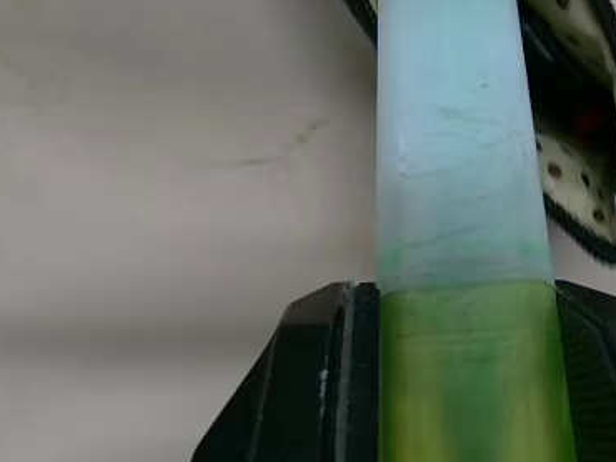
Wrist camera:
Figure out whether point (35, 82) or the highlighter at (463, 255) is nearer the camera.
A. point (35, 82) B. the highlighter at (463, 255)
B
Determine whether point (37, 186) or point (327, 429) is closer to the camera.
A. point (37, 186) B. point (327, 429)
B
Depth reading at point (382, 280)?
A. 0.092 m B. 0.147 m
A
Find the depth of point (303, 379).
A. 0.028 m B. 0.018 m C. 0.044 m D. 0.069 m
D
How far is the highlighter at (463, 255) away from point (303, 379)?
A. 0.009 m B. 0.005 m C. 0.017 m D. 0.033 m
D
How far back from the lens is point (348, 354)?
A. 0.112 m B. 0.172 m C. 0.264 m D. 0.073 m
D
Find the distance between point (382, 280) and point (37, 186).
A. 0.063 m B. 0.115 m
B
How far off is point (418, 263) from whoever took this picture?
A. 0.056 m B. 0.147 m C. 0.091 m D. 0.239 m
C
